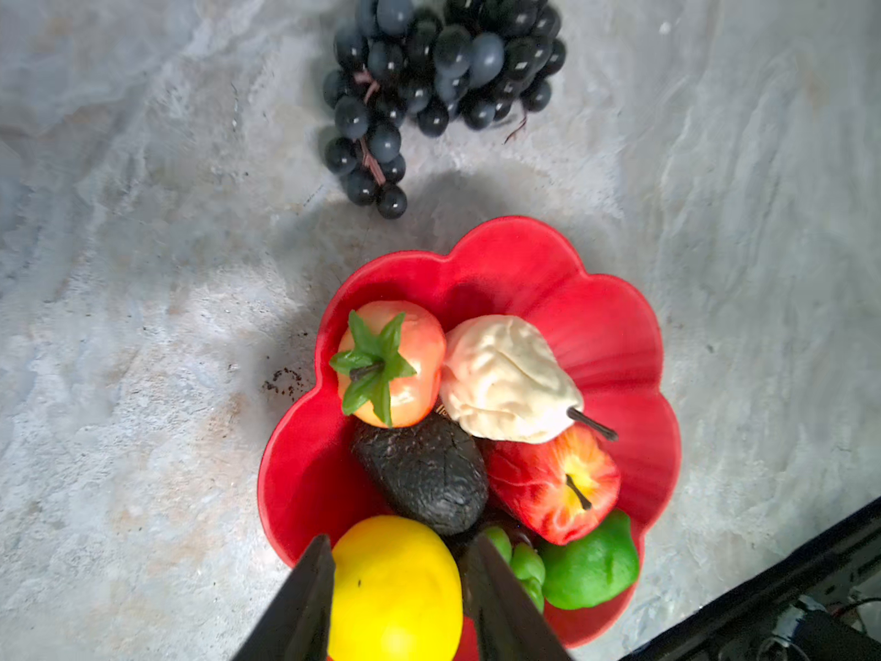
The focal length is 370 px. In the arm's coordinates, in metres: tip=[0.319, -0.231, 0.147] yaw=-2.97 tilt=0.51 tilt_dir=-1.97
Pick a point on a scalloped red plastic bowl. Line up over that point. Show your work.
Scalloped red plastic bowl: at (616, 343)
Where the gripper would land: (340, 424)
Error right in the picture ~ 0.176 m
Error up in the picture ~ 0.039 m
Picture right, in the arm's axes = (cos(yaw), sin(yaw)) = (cos(-2.97), sin(-2.97)) = (-0.985, -0.171)
Picture up, in the arm's axes = (-sin(yaw), cos(yaw)) = (0.171, -0.985)
Move = error right * picture right + error up * picture up = 0.176 * (-0.985, -0.171) + 0.039 * (0.171, -0.985) = (-0.167, -0.069) m
Target = tip + move = (0.319, -0.231) + (-0.167, -0.069) = (0.152, -0.300) m
Distance to move = sqrt((-0.167)**2 + (-0.069)**2) = 0.181 m
Lined up to begin with (within 0.02 m)? 0.181 >= 0.02, so no
